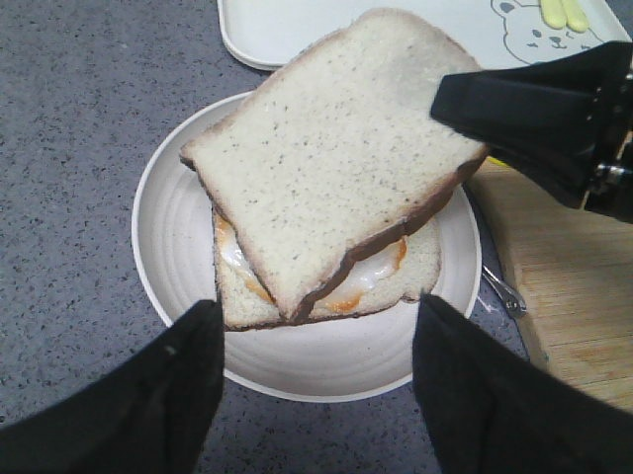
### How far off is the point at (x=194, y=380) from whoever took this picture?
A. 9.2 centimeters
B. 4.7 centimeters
A

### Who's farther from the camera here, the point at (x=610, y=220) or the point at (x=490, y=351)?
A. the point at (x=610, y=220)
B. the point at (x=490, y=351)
A

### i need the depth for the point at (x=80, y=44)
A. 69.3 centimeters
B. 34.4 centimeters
B

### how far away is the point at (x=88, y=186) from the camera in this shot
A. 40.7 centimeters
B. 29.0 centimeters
B

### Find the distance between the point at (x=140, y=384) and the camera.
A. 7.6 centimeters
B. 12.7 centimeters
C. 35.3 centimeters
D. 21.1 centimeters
A

